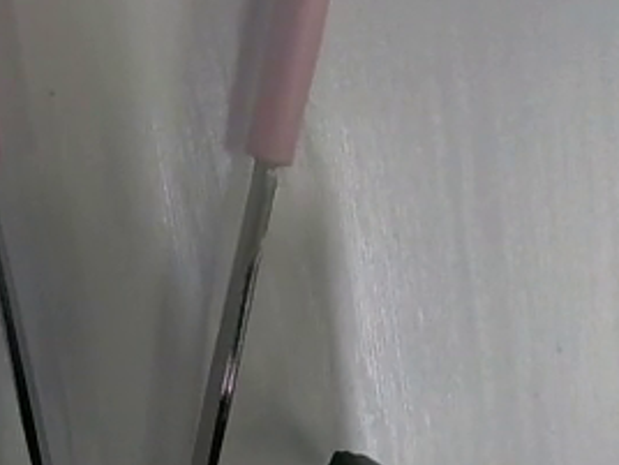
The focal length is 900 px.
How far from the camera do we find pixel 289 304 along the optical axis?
0.491 ft

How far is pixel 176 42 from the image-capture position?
0.14 metres

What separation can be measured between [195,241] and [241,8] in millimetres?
36

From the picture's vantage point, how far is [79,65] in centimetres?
13.9

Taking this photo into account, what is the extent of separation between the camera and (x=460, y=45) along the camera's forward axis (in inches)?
5.95

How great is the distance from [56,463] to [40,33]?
0.07 meters

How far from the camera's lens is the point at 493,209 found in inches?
6.11

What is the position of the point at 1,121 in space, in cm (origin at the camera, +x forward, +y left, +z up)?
(13.7, 4.7, 1.7)

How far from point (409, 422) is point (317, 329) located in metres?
0.02

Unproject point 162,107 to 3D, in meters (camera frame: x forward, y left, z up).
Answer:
(0.142, 0.023, 0.019)

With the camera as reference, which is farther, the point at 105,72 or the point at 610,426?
the point at 610,426

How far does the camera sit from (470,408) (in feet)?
0.52

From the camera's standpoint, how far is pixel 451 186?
153 mm

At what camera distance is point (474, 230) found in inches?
6.10

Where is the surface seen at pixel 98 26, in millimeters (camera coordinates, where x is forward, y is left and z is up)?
(139, 32, 31)

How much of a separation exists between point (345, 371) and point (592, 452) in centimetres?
4.7

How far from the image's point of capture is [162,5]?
140 millimetres

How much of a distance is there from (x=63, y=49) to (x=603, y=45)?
84 millimetres

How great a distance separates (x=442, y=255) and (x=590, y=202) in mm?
25
